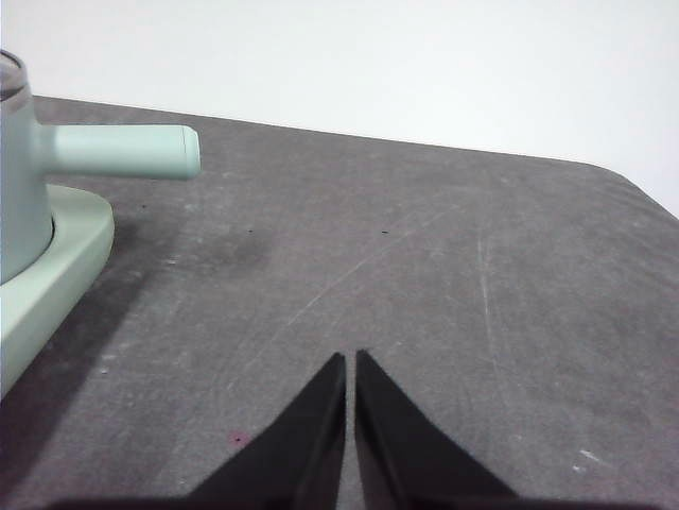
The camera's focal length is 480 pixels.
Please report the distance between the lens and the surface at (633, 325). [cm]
Estimated at 38.9 centimeters.
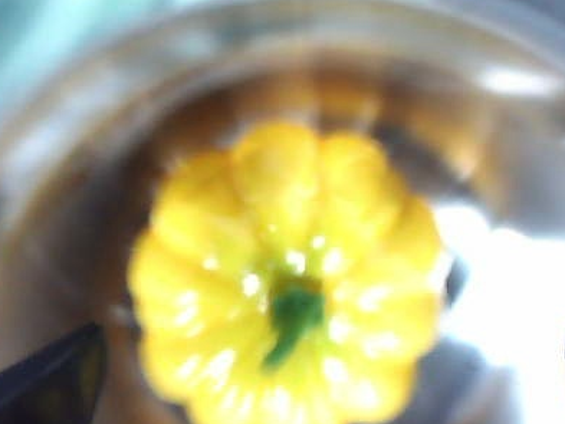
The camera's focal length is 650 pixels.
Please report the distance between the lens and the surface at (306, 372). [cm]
Estimated at 15.1 centimeters.
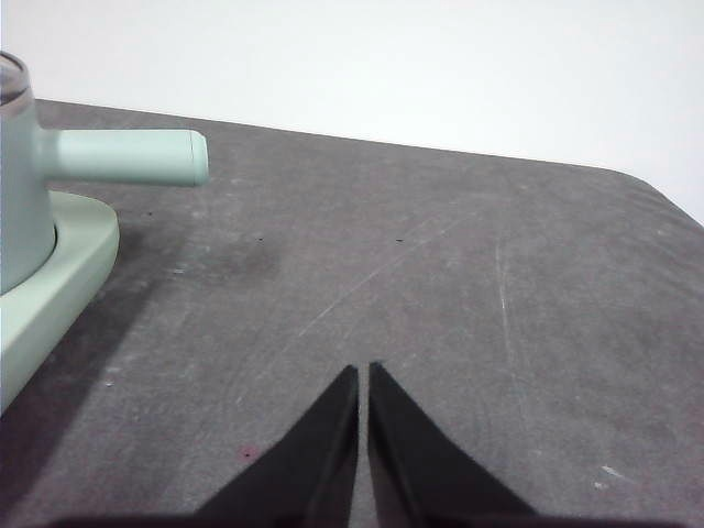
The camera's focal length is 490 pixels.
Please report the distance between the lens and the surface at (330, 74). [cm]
Estimated at 67.8 centimeters.
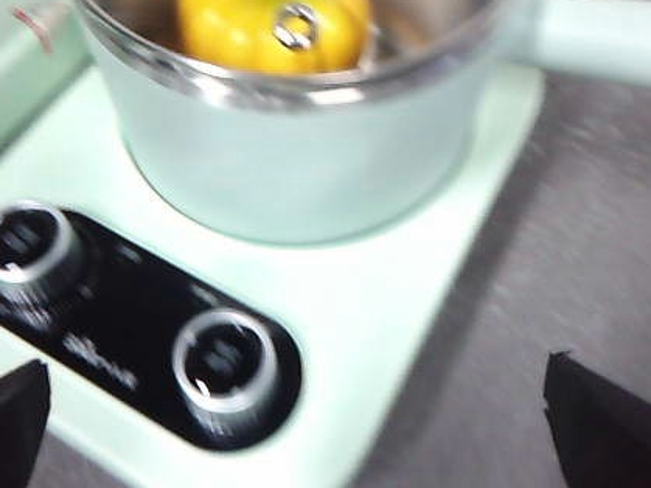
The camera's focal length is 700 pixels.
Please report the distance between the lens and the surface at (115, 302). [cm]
Estimated at 25.6 centimeters.
